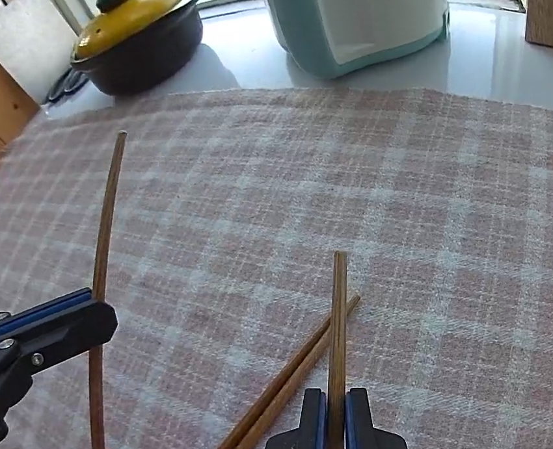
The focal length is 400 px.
Say the depth of the spot at (136, 398).
A. 0.148 m
B. 0.102 m
C. 0.214 m
C
Depth of the spot at (431, 445) from the viewer?
A. 0.151 m
B. 0.095 m
A
How far is the spot at (478, 36) from me, looking through this camera?
A. 0.480 m
B. 0.707 m
C. 0.326 m
C
Please identify which of the spot at (391, 63) and the spot at (525, 140) is nearest the camera.
A. the spot at (525, 140)
B. the spot at (391, 63)
A
In this picture, how far from the camera is the spot at (498, 203)?
A. 0.701 m
B. 0.117 m
C. 0.386 m
D. 0.212 m
D
Distance of the spot at (424, 314) from the lens?
A. 0.324 m
B. 0.189 m
B
